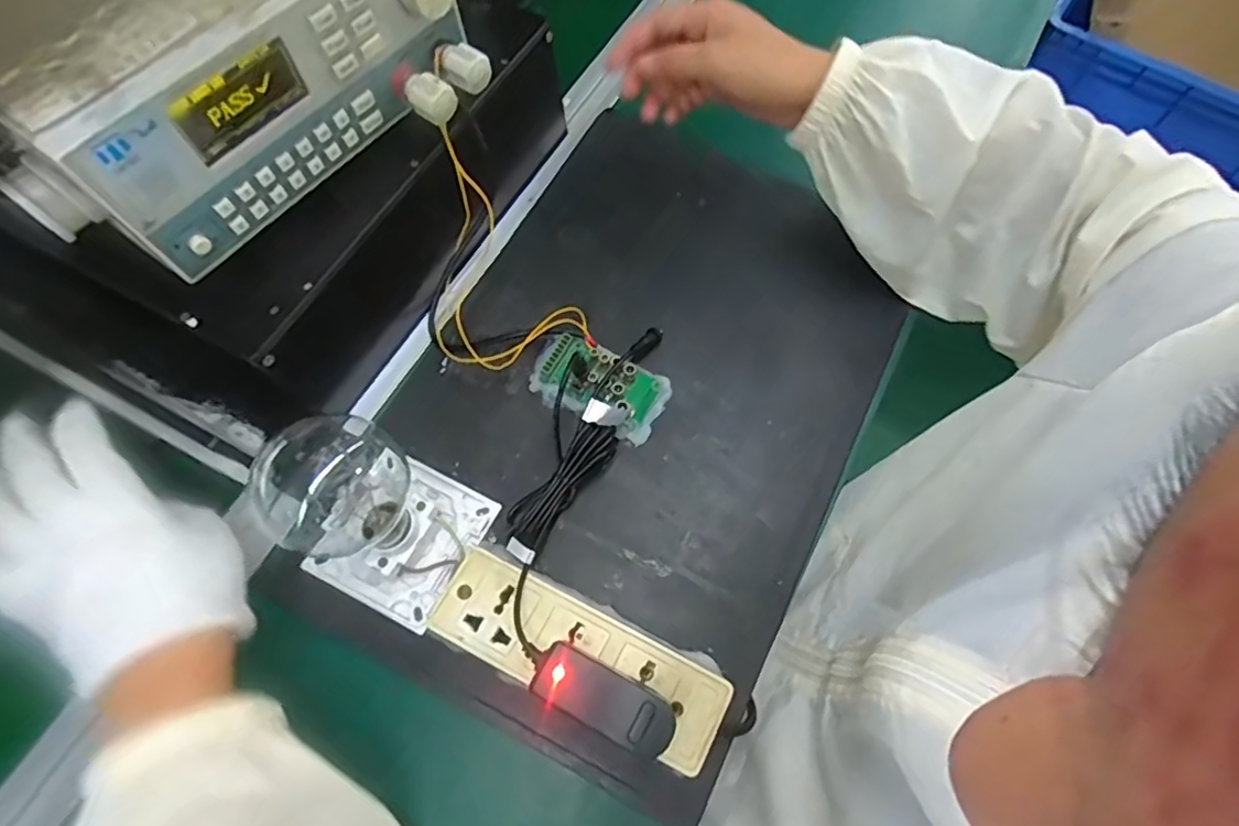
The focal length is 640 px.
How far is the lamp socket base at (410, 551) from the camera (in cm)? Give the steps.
Edge pixels: (443, 475), (361, 603)
Actual size ≈ 9.2 cm
Size in pixels = √((443 − 361)² + (603 − 475)²) = 152 px
Depth = focal length × actual size / size in pixels = 640 × 9.2 / 152 = 38.7 cm
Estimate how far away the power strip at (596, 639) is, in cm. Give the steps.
Edge pixels: (450, 581), (717, 733)
Actual size ≈ 17.6 cm
Size in pixels = √((717 − 450)² + (733 − 581)²) = 307 px
Depth = focal length × actual size / size in pixels = 640 × 17.6 / 307 = 36.7 cm
